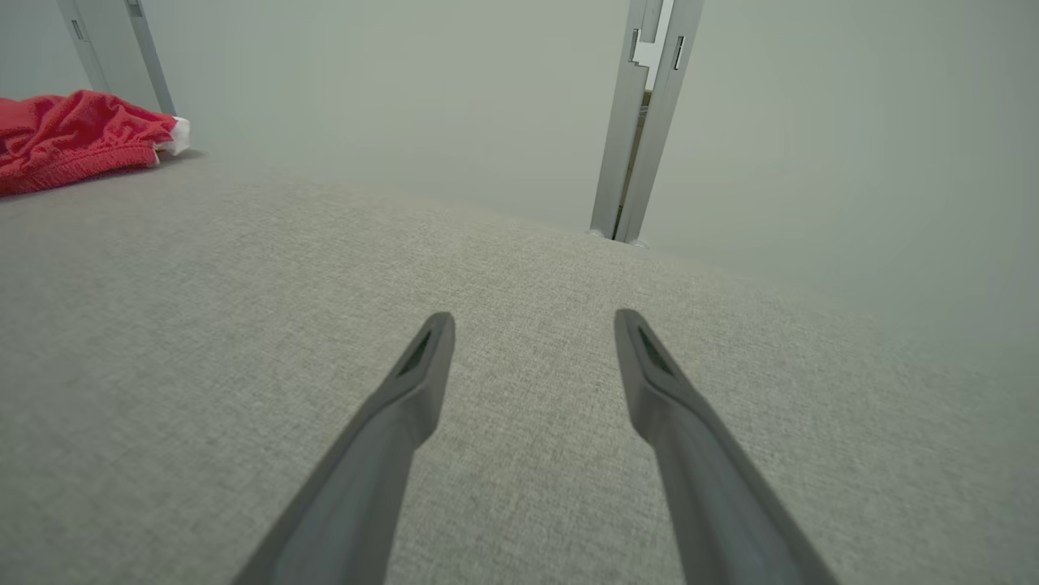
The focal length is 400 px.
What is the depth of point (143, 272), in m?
0.209
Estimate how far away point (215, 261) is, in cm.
22.1
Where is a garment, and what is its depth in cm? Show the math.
Pixel: (77, 134)
Edge pixels: (88, 90), (97, 176)
Span in the image = sqrt((97 - 88)^2 + (176 - 90)^2) = 86 px
Real span ≈ 7.0 cm
Depth = focal length * real span / span in the image = 400 * 7.0 / 86 = 32.6 cm
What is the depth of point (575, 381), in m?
0.168
